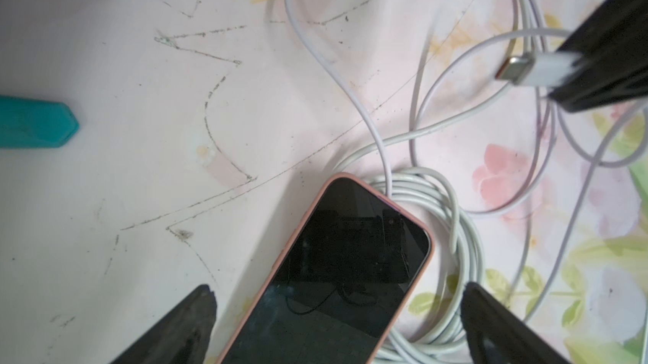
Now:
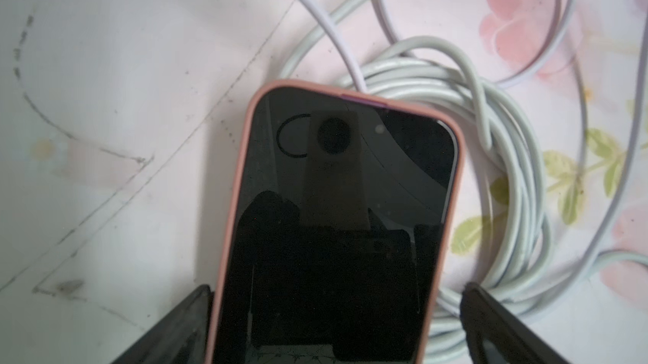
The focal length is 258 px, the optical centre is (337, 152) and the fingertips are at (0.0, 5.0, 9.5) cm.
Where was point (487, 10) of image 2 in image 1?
[482, 162]
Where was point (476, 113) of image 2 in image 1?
[452, 228]
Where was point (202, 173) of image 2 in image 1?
[279, 198]
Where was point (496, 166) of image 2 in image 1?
[455, 266]
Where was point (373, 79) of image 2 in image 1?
[397, 183]
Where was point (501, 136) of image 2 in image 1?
[462, 249]
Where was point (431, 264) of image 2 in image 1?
[392, 310]
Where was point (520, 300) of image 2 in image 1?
[441, 360]
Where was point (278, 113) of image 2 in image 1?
[340, 190]
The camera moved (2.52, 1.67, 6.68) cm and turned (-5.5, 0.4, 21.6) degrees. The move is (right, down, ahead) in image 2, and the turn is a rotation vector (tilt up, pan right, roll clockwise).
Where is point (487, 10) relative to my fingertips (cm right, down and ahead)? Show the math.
Match in image 1: (482, 162)
Lens distortion: small, but non-square pixels can throw off triangulation
Estimated depth ~ 13.5 cm
Right of the camera ~ 7.9 cm
Down from the camera ~ -7.0 cm
Offset = (right, down, depth) - fingertips = (7.9, -7.0, 13.5) - (0.0, 5.0, 9.5) = (7.9, -12.0, 4.0) cm
Between the fingers? no
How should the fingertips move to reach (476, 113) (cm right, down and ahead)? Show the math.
Match in image 1: (452, 228)
Lens distortion: small, but non-square pixels can throw off triangulation
Estimated depth ~ 11.1 cm
Right of the camera = (x - centre x) * depth / focal length = (476 - 337) * 11.1 / 258 = 6.0 cm
Down from the camera = (y - centre y) * depth / focal length = (113 - 152) * 11.1 / 258 = -1.7 cm
Offset = (right, down, depth) - fingertips = (6.0, -1.7, 11.1) - (0.0, 5.0, 9.5) = (6.0, -6.7, 1.6) cm
Between the fingers? no
